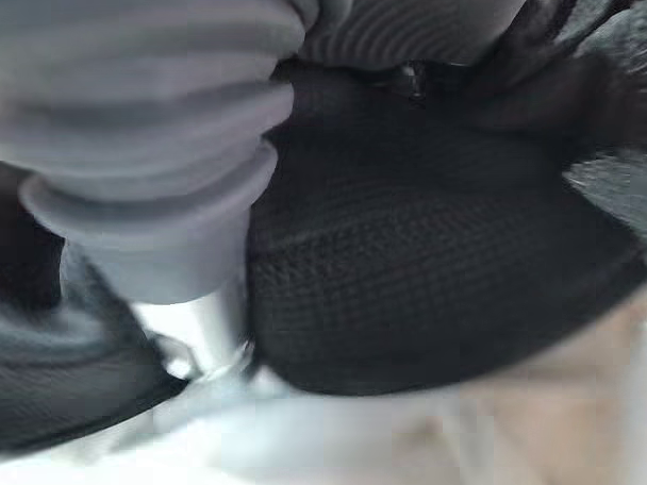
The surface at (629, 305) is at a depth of 131 millimetres.
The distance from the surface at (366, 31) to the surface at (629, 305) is 138 millimetres.
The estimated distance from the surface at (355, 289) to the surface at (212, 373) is 40 millimetres.
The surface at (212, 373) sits 79 millimetres from the camera.
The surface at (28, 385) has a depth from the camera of 62 millimetres.
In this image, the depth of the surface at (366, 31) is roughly 80 millimetres.
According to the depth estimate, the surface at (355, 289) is 79 millimetres from the camera.
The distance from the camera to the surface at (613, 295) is 88 millimetres.
